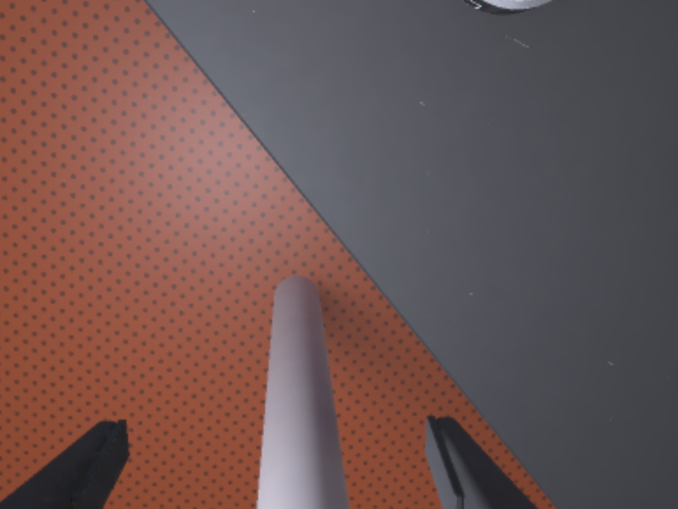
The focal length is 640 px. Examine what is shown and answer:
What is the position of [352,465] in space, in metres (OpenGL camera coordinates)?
(0.028, -0.460, -1.388)

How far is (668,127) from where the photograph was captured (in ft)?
1.400

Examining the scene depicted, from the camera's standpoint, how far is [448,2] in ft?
1.308

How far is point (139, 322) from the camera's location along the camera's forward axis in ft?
4.189

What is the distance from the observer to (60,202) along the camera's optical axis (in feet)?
3.970

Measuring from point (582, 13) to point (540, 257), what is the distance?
155 millimetres

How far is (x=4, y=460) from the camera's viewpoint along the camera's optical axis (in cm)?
132.7

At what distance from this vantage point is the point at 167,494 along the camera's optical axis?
4.503ft

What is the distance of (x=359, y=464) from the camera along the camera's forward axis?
138.8 cm

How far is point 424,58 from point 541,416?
266mm

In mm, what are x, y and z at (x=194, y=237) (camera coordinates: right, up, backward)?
(-282, 32, -1245)

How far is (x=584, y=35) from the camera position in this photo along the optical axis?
1.343 ft

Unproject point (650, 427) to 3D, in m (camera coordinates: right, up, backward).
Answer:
(0.230, -0.128, -0.479)

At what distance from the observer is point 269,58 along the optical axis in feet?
1.307
